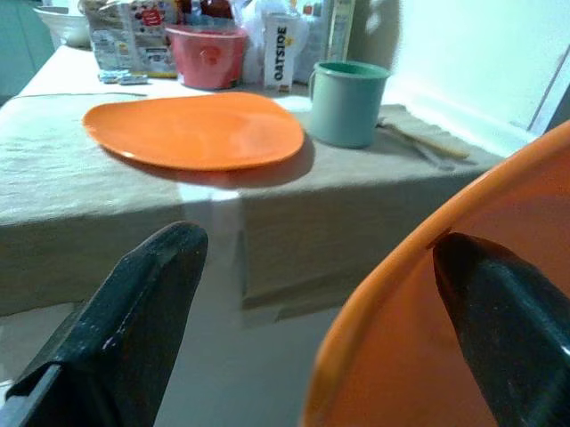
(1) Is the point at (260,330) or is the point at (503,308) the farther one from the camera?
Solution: point at (260,330)
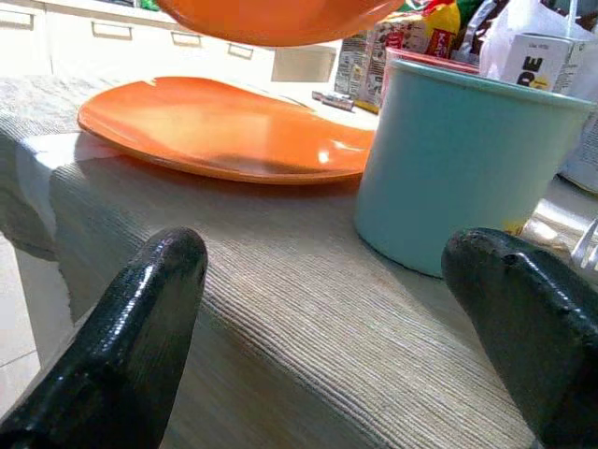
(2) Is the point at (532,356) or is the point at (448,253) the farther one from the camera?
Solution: point at (448,253)
